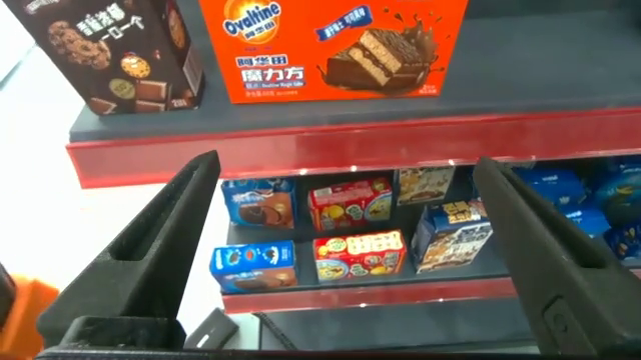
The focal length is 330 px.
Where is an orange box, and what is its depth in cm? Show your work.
Position in the image: (331, 50)
Edge pixels: (215, 52), (452, 52)
Span in the image = 452 - 215 = 237 px
Physical span ≈ 17.0 cm
Distance = focal length · physical span / span in the image = 330 · 17.0 / 237 = 23.7 cm
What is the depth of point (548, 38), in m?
0.317
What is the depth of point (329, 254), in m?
0.535
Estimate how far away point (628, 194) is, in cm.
61.4
